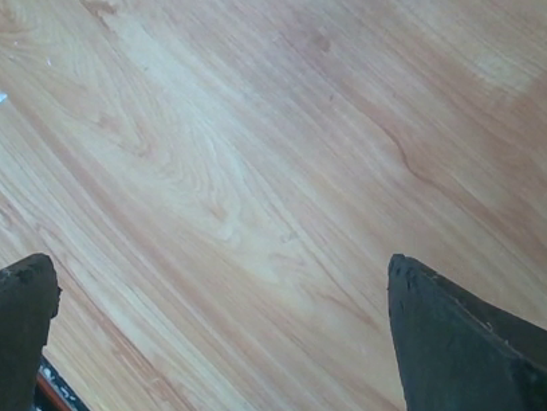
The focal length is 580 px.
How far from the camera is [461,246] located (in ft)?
0.724

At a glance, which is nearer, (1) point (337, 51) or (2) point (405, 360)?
(2) point (405, 360)

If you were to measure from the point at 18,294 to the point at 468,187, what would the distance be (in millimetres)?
159

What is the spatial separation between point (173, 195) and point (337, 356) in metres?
0.106

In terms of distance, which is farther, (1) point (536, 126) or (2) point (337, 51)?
(2) point (337, 51)

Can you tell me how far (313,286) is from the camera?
0.254 metres

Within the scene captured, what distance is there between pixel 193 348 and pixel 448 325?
212 mm

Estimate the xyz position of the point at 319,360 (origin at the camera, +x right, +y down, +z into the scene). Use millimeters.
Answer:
(21, 70, 263)

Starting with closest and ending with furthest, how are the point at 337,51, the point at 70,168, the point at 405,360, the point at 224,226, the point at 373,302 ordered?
the point at 405,360 → the point at 337,51 → the point at 373,302 → the point at 224,226 → the point at 70,168

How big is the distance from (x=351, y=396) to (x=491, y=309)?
0.553 ft

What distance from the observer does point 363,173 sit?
9.05 inches

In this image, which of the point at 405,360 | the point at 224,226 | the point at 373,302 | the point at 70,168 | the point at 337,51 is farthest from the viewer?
the point at 70,168

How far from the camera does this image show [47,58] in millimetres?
287

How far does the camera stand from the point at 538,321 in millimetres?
216

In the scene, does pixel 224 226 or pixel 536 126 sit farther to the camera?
pixel 224 226

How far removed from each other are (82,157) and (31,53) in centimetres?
6.1

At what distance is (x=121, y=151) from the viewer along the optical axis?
28.1 cm

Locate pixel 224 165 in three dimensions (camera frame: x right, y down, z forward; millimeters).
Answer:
(-22, -18, 257)

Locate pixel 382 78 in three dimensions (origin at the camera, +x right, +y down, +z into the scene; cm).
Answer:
(4.0, -4.7, 21.7)

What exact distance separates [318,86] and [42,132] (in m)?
0.160

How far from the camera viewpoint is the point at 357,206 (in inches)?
9.24

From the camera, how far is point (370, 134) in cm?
22.4

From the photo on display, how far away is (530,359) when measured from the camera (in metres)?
0.082
